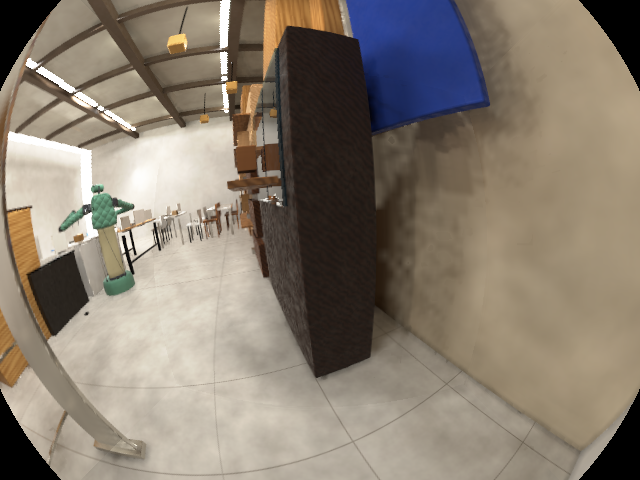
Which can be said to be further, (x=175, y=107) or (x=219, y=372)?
(x=175, y=107)

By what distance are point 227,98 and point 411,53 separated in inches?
261.00

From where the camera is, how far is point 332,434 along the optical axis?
67.9cm

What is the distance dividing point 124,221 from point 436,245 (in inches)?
167.29

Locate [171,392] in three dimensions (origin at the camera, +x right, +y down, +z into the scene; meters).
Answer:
(-0.890, 0.914, 0.818)

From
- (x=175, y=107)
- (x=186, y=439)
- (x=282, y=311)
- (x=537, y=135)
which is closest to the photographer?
(x=537, y=135)

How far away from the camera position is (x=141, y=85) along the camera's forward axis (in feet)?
9.337

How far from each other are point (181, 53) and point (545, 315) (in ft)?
18.503

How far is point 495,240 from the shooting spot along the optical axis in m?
0.715

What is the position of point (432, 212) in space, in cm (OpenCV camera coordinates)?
(62.0, -15.2, 105.5)

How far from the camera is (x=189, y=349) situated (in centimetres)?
122.5

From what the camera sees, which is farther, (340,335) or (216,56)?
(216,56)

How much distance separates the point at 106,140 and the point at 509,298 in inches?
430.85

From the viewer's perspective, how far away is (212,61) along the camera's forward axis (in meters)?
3.100

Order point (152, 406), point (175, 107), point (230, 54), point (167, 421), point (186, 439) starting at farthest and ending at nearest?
point (175, 107) → point (230, 54) → point (152, 406) → point (167, 421) → point (186, 439)

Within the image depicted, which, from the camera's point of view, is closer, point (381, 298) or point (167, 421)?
point (167, 421)

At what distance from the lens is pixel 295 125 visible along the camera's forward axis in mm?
721

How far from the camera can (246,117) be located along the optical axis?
88.68 inches

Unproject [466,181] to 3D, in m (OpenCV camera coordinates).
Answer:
(0.690, -0.276, 0.812)

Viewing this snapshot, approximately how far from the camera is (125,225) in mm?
2555

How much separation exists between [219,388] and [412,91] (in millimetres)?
1783

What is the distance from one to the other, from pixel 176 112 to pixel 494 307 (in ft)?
26.778

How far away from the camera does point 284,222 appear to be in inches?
41.16
